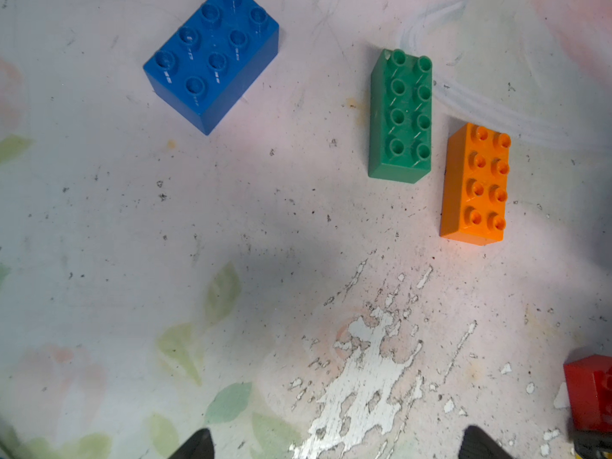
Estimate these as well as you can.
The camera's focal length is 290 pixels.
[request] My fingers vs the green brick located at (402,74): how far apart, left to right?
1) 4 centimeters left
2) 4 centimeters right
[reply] 2
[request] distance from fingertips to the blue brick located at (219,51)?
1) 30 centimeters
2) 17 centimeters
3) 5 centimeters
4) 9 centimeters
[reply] 2
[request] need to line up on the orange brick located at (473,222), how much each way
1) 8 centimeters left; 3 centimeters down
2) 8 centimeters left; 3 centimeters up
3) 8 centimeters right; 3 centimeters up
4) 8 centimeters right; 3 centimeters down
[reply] 3
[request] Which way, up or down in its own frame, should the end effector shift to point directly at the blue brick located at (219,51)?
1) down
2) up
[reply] 2
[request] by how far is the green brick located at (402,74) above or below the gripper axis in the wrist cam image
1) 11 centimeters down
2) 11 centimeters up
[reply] 2
